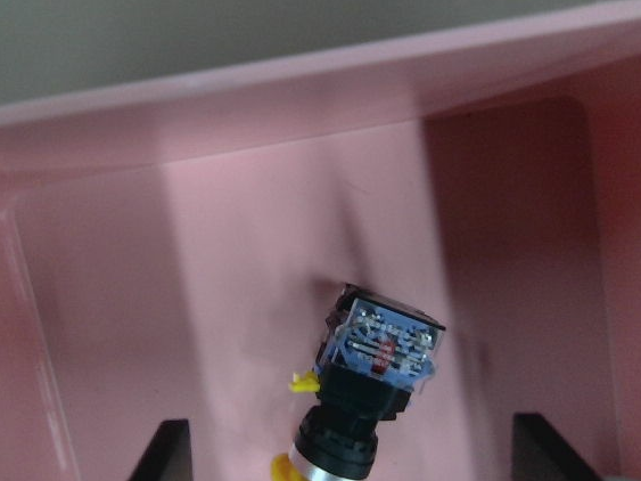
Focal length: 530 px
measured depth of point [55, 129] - 10.5 centimeters
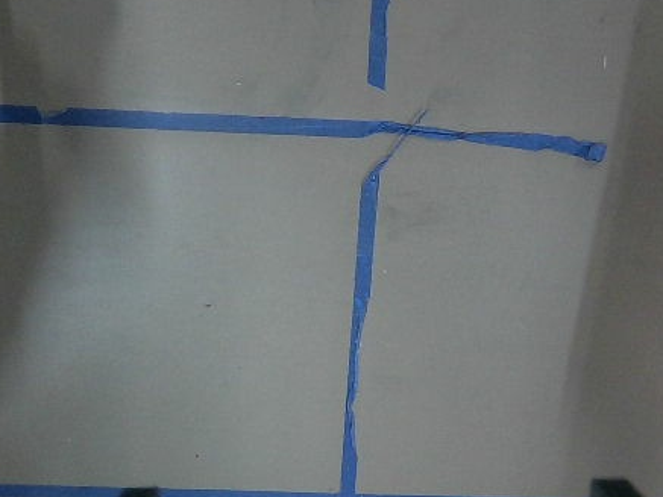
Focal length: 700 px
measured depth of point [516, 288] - 42.6 centimeters
